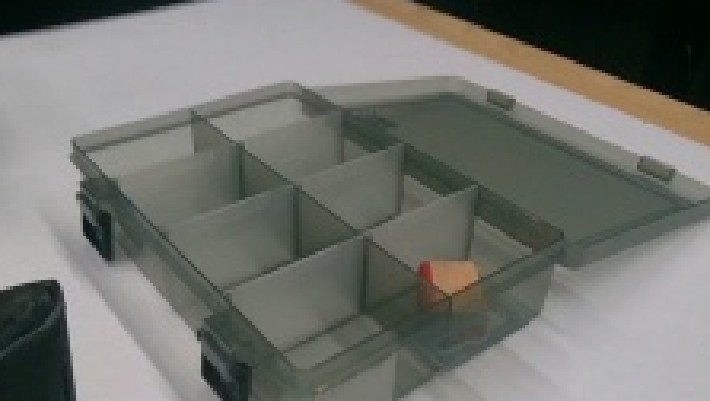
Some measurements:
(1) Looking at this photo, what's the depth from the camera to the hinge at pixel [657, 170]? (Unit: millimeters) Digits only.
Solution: 387
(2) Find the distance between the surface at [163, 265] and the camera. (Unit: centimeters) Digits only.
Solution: 28.1
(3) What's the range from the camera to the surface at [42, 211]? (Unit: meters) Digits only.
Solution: 0.354
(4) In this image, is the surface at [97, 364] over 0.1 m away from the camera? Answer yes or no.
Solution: Yes
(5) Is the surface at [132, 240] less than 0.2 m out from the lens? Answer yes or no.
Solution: No
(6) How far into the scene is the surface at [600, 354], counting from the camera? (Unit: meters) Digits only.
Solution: 0.278
